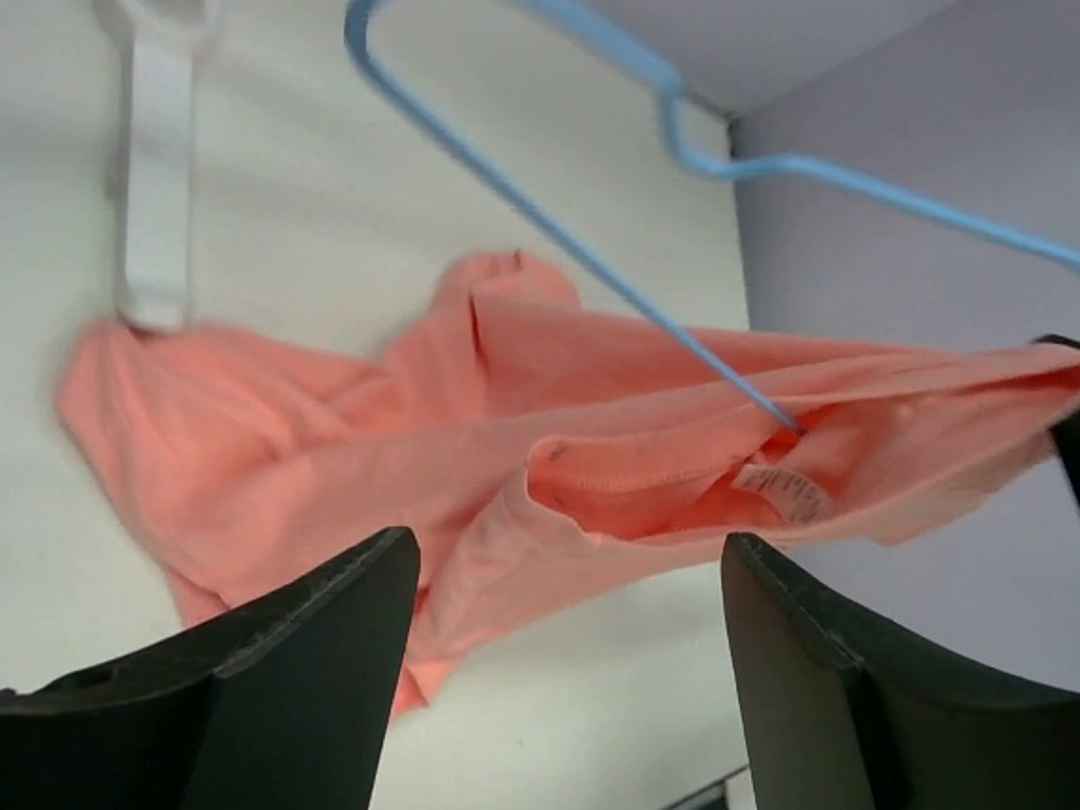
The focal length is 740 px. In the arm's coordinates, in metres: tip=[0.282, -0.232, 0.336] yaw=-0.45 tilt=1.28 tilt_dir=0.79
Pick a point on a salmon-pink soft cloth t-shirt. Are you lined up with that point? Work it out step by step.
Salmon-pink soft cloth t-shirt: pixel (560, 457)
Going straight down, the gripper lands at: (112, 601)
Gap right in the image ≈ 0.101 m
Gap up in the image ≈ 0.056 m
Image right, in the arm's axes = (cos(yaw), sin(yaw)) = (cos(-0.45), sin(-0.45)) = (0.900, -0.435)
Image up, in the arm's axes = (-sin(yaw), cos(yaw)) = (0.435, 0.900)
Move = gap right · image right + gap up · image up = 0.101 · (0.900, -0.435) + 0.056 · (0.435, 0.900) = (0.115, 0.006) m
New position = tip + move = (0.282, -0.232) + (0.115, 0.006) = (0.397, -0.226) m
Length of the move = √(0.115² + 0.006²) = 0.115 m
Lined up (within 0.02 m)? 0.115 ≥ 0.02, so no
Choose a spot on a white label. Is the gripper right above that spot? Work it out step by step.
White label: pixel (799, 500)
Going straight down, the gripper lands at: (112, 601)
Gap right in the image ≈ 0.158 m
Gap up in the image ≈ 0.036 m
Image right, in the arm's axes = (cos(yaw), sin(yaw)) = (cos(-0.45), sin(-0.45)) = (0.900, -0.435)
Image up, in the arm's axes = (-sin(yaw), cos(yaw)) = (0.435, 0.900)
Move = gap right · image right + gap up · image up = 0.158 · (0.900, -0.435) + 0.036 · (0.435, 0.900) = (0.158, -0.036) m
New position = tip + move = (0.282, -0.232) + (0.158, -0.036) = (0.440, -0.268) m
Length of the move = √(0.158² + (-0.036)²) = 0.162 m
Lined up (within 0.02 m)? 0.162 ≥ 0.02, so no
